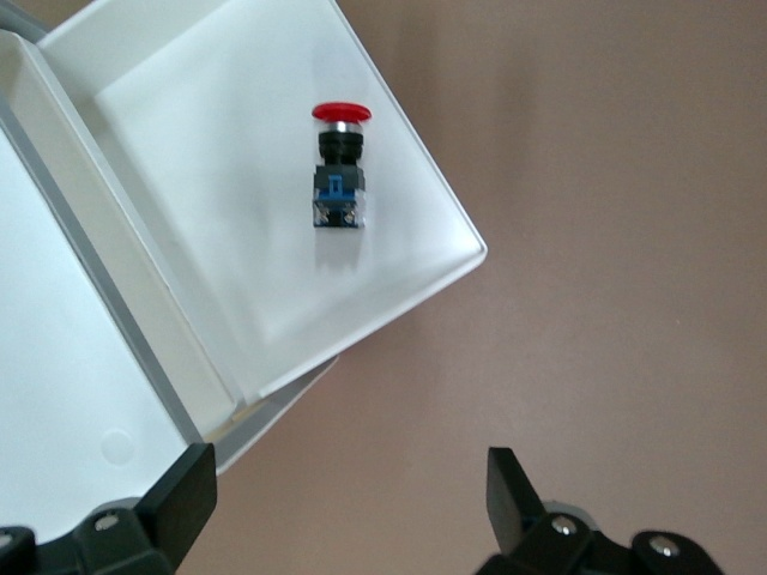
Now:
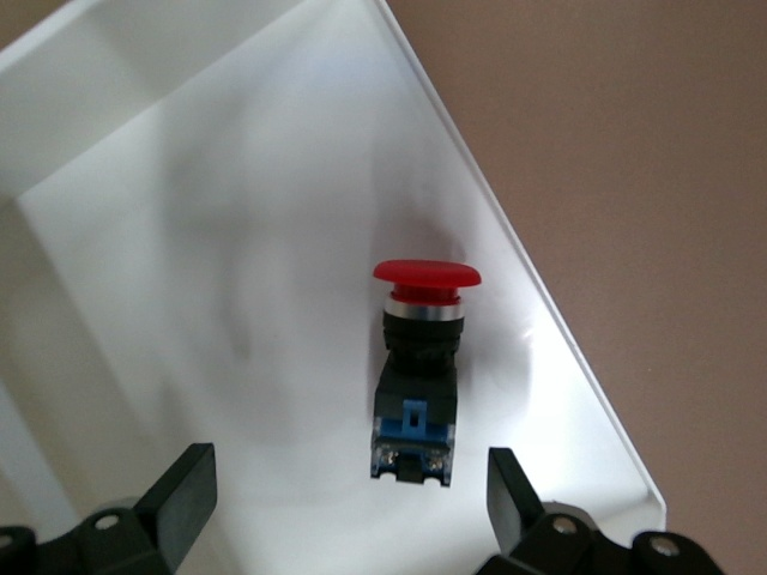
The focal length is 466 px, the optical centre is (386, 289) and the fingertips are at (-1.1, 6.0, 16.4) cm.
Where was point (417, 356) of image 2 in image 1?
[336, 152]
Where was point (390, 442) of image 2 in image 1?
[323, 202]
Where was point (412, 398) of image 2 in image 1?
[333, 174]
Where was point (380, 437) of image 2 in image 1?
[317, 200]
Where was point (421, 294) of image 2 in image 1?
[337, 118]
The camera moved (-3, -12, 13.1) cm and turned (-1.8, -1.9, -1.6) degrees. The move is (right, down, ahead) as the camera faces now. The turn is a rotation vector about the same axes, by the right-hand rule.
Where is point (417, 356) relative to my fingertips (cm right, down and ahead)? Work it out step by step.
Same point in image 1: (336, 152)
Lens distortion: small
Without the rotation = (336, 152) rotated by (1.8, 1.9, 1.6) degrees = (355, 135)
Parallax in y = 135 - 356 = -221 px
Pixels from centre = 135 - 289 = -154 px
Depth = (focal length * move down - pixels from centre * move ahead) / parallax = (466 * (-12) - (-154) * 13.1) / (-221) = (-5592 - (-2017.4)) / (-221) = -3574.6 / (-221) = 16.2 cm
Right of the camera = (x - centre x) * depth / focal length = (417 - 386) * 16.2 / 466 = 1.1 cm
Down from the camera = (y - centre y) * depth / focal length = (356 - 289) * 16.2 / 466 = 2.3 cm
Offset = (right, down, depth) - fingertips = (1.1, 2.3, 16.2) - (-1.1, 6.0, 16.4) = (2.2, -3.7, -0.2) cm
If I closed now, would that point be between the fingertips? no
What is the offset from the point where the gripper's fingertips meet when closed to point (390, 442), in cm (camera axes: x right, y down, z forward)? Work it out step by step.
Same point in image 1: (323, 202)
Lens distortion: small
Without the rotation = (323, 202) rotated by (1.8, 1.9, 1.6) degrees = (341, 186)
Parallax in y = 186 - 442 = -256 px
Pixels from centre = 186 - 289 = -103 px
Depth = (focal length * move down - pixels from centre * move ahead) / parallax = (466 * (-12) - (-103) * 13.1) / (-256) = (-5592 - (-1349.3)) / (-256) = -4242.7 / (-256) = 16.6 cm
Right of the camera = (x - centre x) * depth / focal length = (390 - 386) * 16.6 / 466 = 0.1 cm
Down from the camera = (y - centre y) * depth / focal length = (442 - 289) * 16.6 / 466 = 5.5 cm
Offset = (right, down, depth) - fingertips = (0.1, 5.5, 16.6) - (-1.1, 6.0, 16.4) = (1.2, -0.5, 0.2) cm
If I closed now, would that point be between the fingertips? yes
